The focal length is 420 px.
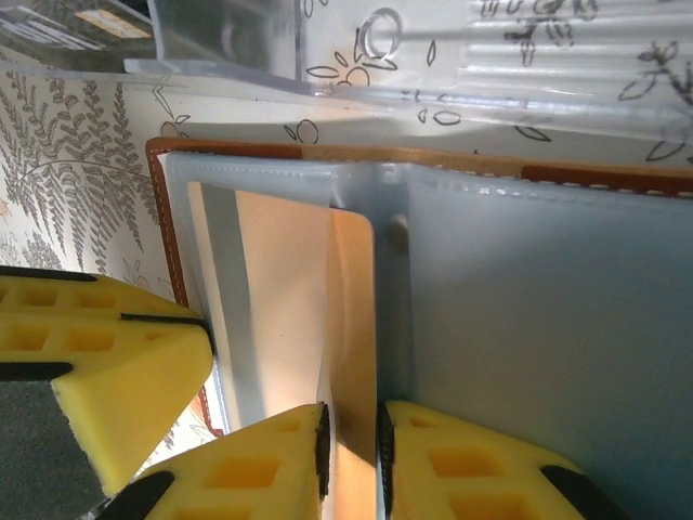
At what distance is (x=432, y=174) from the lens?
0.069 metres

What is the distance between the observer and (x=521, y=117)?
0.204 ft

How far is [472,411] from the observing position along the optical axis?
0.254 feet

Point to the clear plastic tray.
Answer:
(466,66)

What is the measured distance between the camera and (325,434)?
8.1cm

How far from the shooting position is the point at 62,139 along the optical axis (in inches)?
6.41

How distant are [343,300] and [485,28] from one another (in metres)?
0.051

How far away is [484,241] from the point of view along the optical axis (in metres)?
0.066

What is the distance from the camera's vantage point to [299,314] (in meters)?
0.097

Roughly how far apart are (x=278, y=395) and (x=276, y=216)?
2.00 inches

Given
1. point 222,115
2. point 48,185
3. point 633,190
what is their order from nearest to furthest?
point 633,190 → point 222,115 → point 48,185

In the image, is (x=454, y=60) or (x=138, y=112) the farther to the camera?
(x=138, y=112)

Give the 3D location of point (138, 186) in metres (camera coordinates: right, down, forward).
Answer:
(-0.069, -0.024, 0.138)

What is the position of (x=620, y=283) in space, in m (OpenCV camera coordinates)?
(0.036, 0.003, 0.056)

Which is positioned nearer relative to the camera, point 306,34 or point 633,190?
point 633,190

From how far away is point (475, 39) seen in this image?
62 mm

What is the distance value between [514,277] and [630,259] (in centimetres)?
1.6

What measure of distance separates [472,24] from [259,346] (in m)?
0.086
